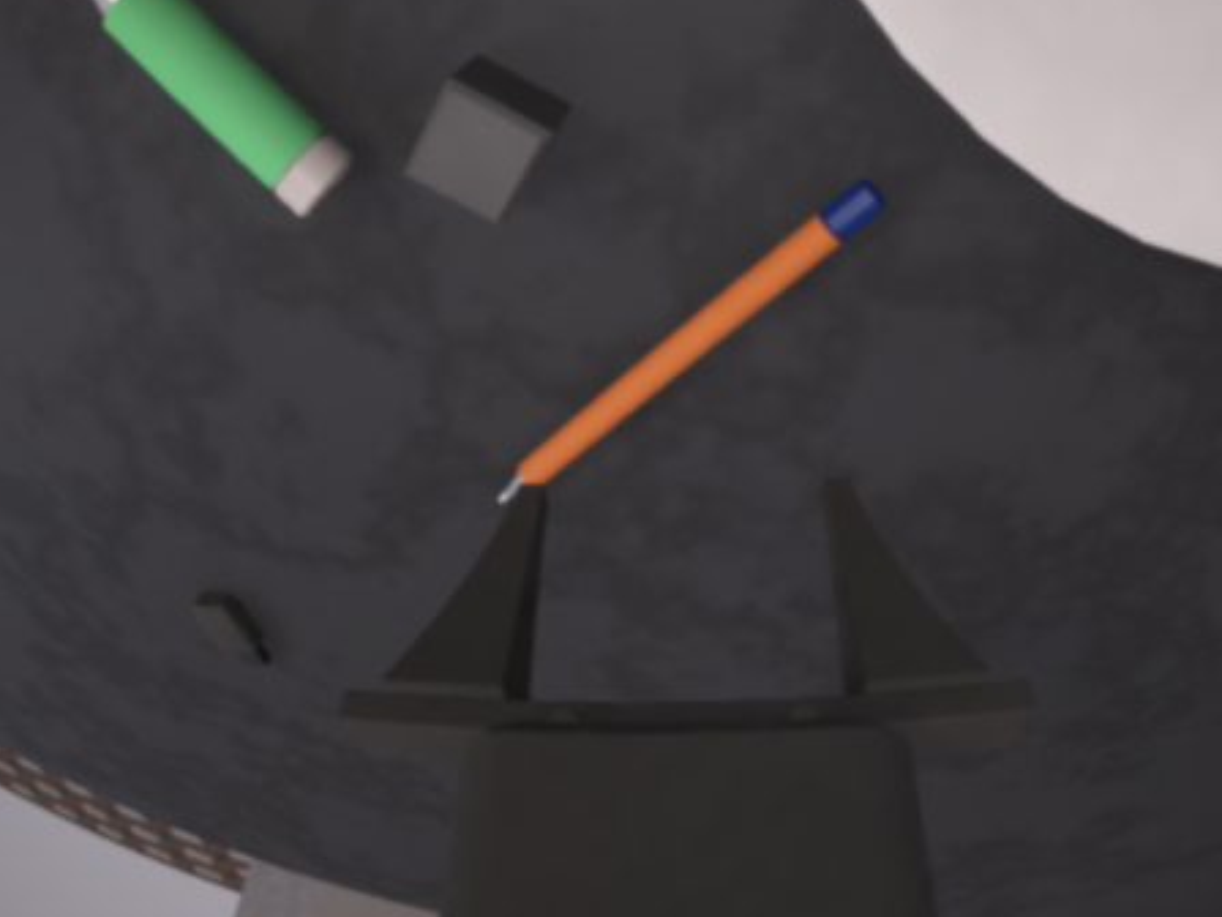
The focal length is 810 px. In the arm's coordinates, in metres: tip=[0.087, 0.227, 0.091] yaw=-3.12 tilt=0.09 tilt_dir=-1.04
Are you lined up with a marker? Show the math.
Marker: at (211, 75)
Spot straight below the gripper: (692, 370)
Gap right in the image ≈ -0.095 m
Gap up in the image ≈ 0.083 m
Image right, in the arm's axes = (cos(yaw), sin(yaw)) = (cos(-3.12), sin(-3.12)) = (-1.000, -0.022)
Image up, in the arm's axes = (-sin(yaw), cos(yaw)) = (0.022, -1.000)
Move = gap right × image right + gap up × image up = -0.095 × (-1.000, -0.022) + 0.083 × (0.022, -1.000) = (0.097, -0.081) m
New position = tip + move = (0.087, 0.227) + (0.097, -0.081) = (0.184, 0.146) m
Distance to move = √(0.097² + (-0.081)²) = 0.126 m
Lined up (within 0.02 m)? 0.126 ≥ 0.02, so no
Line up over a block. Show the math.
Block: at (486, 137)
Spot straight below the gripper: (692, 370)
Gap right in the image ≈ -0.036 m
Gap up in the image ≈ 0.066 m
Image right, in the arm's axes = (cos(yaw), sin(yaw)) = (cos(-3.12), sin(-3.12)) = (-1.000, -0.022)
Image up, in the arm's axes = (-sin(yaw), cos(yaw)) = (0.022, -1.000)
Move = gap right × image right + gap up × image up = -0.036 × (-1.000, -0.022) + 0.066 × (0.022, -1.000) = (0.037, -0.065) m
New position = tip + move = (0.087, 0.227) + (0.037, -0.065) = (0.124, 0.162) m
Distance to move = √(0.037² + (-0.065)²) = 0.075 m
Lined up before the move (within 0.02 m)? 0.075 ≥ 0.02, so no
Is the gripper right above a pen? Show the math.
Pen: at (705, 331)
Spot straight below the gripper: (692, 370)
Gap right in the image ≈ 0.003 m
Gap up in the image ≈ 0.015 m
Image right, in the arm's axes = (cos(yaw), sin(yaw)) = (cos(-3.12), sin(-3.12)) = (-1.000, -0.022)
Image up, in the arm's axes = (-sin(yaw), cos(yaw)) = (0.022, -1.000)
Move = gap right × image right + gap up × image up = 0.003 × (-1.000, -0.022) + 0.015 × (0.022, -1.000) = (-0.003, -0.015) m
New position = tip + move = (0.087, 0.227) + (-0.003, -0.015) = (0.084, 0.212) m
Distance to move = √((-0.003)² + (-0.015)²) = 0.015 m
Lined up (within 0.02 m)? 0.015 < 0.02, so yes
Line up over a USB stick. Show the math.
USB stick: at (233, 626)
Spot straight below the gripper: (692, 370)
Gap right in the image ≈ -0.167 m
Gap up in the image ≈ -0.105 m
Image right, in the arm's axes = (cos(yaw), sin(yaw)) = (cos(-3.12), sin(-3.12)) = (-1.000, -0.022)
Image up, in the arm's axes = (-sin(yaw), cos(yaw)) = (0.022, -1.000)
Move = gap right × image right + gap up × image up = -0.167 × (-1.000, -0.022) + (-0.105) × (0.022, -1.000) = (0.165, 0.109) m
New position = tip + move = (0.087, 0.227) + (0.165, 0.109) = (0.252, 0.336) m
Distance to move = √(0.165² + 0.109²) = 0.198 m
Lined up before the move (within 0.02 m)? 0.198 ≥ 0.02, so no
